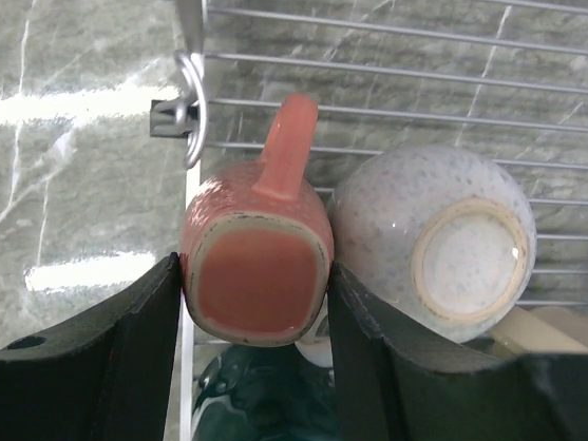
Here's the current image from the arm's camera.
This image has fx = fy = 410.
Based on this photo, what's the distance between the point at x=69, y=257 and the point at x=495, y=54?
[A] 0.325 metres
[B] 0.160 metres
[A]
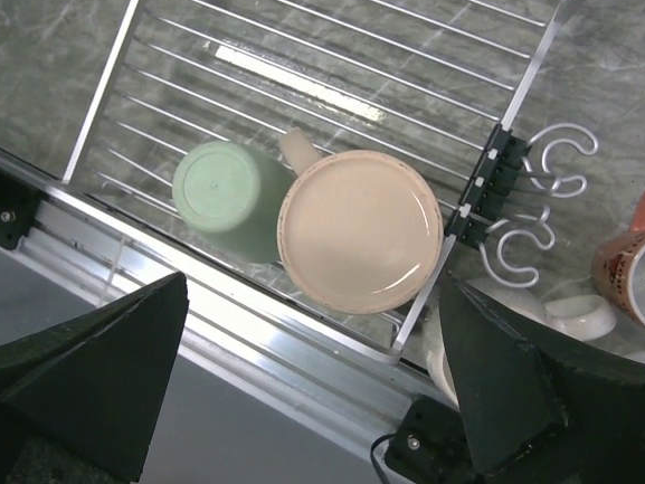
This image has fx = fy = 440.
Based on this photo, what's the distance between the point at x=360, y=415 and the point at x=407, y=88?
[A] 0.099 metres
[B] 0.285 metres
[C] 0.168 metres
[B]
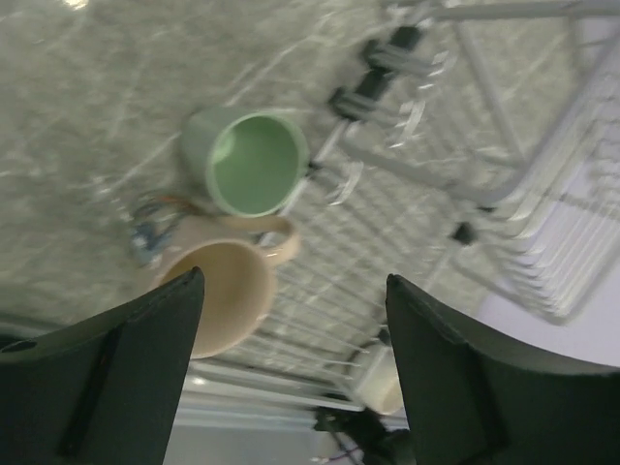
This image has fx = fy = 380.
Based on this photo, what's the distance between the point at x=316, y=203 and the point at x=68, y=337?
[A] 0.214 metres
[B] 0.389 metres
[B]
